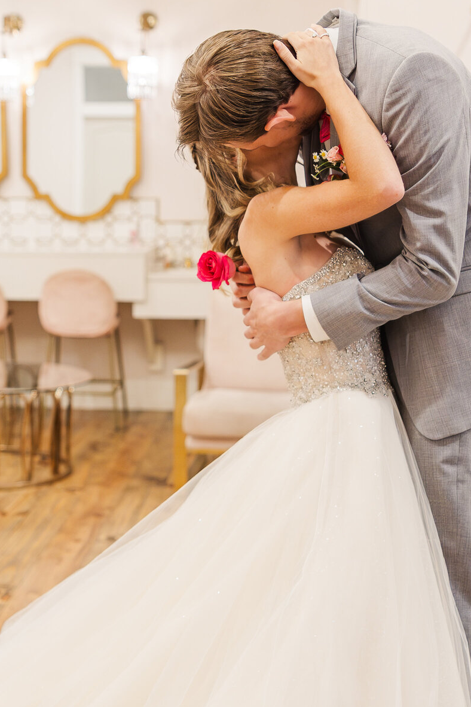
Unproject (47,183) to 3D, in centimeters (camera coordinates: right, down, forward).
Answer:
(-119, -107, 615)

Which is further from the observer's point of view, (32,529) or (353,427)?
(32,529)

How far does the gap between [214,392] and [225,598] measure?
2477 millimetres

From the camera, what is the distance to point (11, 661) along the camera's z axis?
5.83 ft

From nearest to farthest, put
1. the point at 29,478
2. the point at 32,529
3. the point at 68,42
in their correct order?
the point at 32,529
the point at 29,478
the point at 68,42

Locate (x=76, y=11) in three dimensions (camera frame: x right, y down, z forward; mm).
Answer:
(-984, -2121, 6053)

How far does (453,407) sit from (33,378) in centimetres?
291

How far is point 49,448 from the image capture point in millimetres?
4912

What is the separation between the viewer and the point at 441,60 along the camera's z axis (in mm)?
1563

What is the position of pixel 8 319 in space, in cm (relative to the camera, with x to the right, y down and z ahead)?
(-133, -20, 572)

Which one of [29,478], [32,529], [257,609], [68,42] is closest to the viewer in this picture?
[257,609]

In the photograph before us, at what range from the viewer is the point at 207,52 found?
1.51m

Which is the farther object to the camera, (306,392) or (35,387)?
(35,387)

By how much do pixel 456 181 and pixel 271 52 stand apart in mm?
350

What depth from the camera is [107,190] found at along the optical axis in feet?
20.2

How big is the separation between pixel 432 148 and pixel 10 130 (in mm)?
5058

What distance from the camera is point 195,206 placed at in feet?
20.2

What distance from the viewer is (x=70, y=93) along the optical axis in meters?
6.09

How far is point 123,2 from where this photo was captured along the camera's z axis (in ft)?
19.8

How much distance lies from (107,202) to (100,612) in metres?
4.68

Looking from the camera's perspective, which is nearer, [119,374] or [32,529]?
[32,529]

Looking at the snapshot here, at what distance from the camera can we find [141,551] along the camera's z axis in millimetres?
1737

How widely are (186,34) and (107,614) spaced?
495 cm
